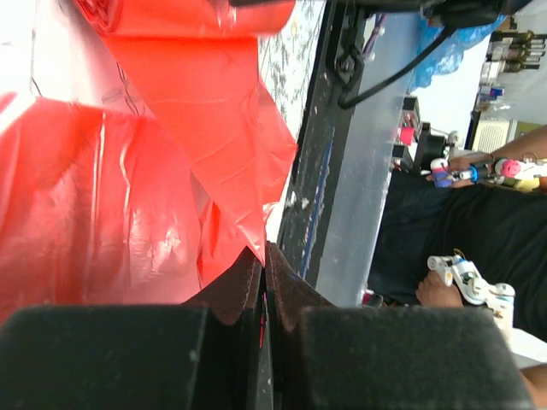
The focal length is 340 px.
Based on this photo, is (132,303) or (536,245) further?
(536,245)

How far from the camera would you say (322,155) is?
1.153 feet

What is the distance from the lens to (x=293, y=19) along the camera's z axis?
0.233 metres

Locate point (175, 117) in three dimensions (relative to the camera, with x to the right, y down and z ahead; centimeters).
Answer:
(-3.3, -3.3, 12.0)

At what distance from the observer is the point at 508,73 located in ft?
6.504

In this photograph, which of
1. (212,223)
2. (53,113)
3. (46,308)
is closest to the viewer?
(46,308)

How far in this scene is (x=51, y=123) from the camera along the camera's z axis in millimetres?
110

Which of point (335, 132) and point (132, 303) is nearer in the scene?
point (132, 303)

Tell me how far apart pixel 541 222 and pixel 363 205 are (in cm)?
61.8

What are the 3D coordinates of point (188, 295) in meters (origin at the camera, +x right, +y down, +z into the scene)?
(-0.046, 0.051, 0.195)

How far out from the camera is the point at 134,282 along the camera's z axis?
0.157m

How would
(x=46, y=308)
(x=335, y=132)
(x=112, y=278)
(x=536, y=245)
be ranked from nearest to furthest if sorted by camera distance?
(x=46, y=308), (x=112, y=278), (x=335, y=132), (x=536, y=245)

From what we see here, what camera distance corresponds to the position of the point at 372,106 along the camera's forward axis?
49.8 centimetres

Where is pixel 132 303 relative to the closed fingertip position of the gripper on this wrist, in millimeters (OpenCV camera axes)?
(-63, 28, 11)

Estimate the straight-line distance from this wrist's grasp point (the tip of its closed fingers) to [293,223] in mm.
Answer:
178

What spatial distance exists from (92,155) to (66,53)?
3.5 centimetres

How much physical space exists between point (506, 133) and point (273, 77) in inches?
86.47

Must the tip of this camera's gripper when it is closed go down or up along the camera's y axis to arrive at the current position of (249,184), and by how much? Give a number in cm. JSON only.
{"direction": "up", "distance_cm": 2.7}

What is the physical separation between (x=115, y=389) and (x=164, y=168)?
5.43 inches

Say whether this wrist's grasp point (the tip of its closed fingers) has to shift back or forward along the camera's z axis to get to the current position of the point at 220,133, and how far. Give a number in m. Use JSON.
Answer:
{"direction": "back", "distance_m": 0.022}

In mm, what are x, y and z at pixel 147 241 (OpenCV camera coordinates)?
(-56, 16, 158)

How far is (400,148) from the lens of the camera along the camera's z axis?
2.457 feet

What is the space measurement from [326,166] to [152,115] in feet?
0.830

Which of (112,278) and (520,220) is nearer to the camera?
(112,278)

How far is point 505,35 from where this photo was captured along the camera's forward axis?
78.54 inches

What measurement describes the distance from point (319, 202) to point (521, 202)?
0.835 m

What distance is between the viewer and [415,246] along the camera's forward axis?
3.234 feet
